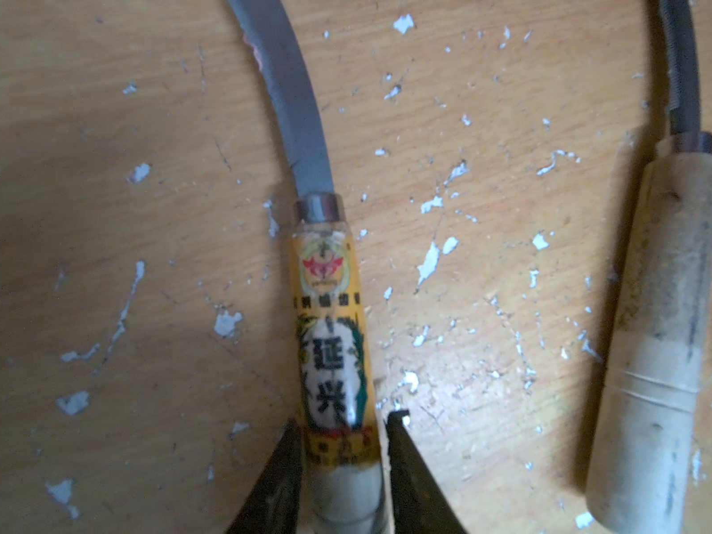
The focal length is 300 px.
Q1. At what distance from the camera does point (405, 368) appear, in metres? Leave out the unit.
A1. 0.108

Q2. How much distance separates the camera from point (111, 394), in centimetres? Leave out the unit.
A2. 8.9

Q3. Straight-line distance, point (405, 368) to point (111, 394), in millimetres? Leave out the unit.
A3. 96

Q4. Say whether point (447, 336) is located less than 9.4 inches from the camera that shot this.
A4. yes

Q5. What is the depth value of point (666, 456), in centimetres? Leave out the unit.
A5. 10.1

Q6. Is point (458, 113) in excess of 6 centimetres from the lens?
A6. yes

